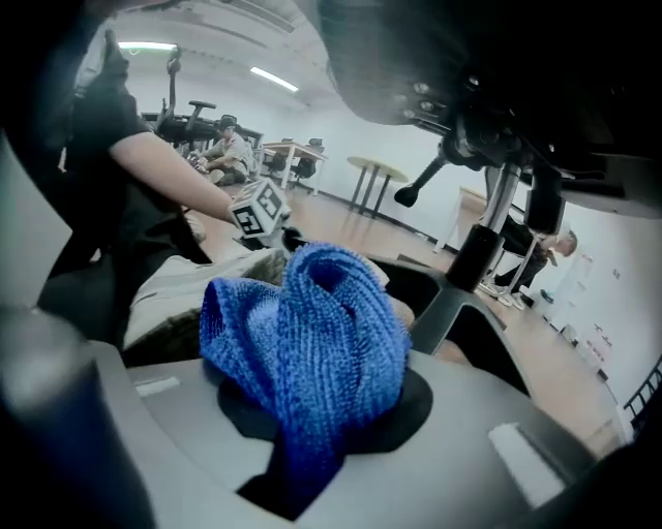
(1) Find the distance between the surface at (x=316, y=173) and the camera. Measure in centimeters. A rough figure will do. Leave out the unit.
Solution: 318
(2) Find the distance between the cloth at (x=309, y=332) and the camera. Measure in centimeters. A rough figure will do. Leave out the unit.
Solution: 6
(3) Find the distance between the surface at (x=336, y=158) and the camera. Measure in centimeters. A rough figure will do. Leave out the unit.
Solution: 289
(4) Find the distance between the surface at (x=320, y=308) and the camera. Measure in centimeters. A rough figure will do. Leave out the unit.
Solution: 6
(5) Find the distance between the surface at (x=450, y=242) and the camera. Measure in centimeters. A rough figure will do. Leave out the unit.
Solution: 201
